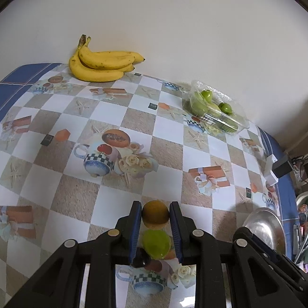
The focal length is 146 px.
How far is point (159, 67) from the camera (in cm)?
38.6
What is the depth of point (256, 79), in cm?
34.5
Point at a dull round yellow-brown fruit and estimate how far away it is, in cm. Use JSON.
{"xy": [155, 213], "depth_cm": 11.8}
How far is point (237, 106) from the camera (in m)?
0.396
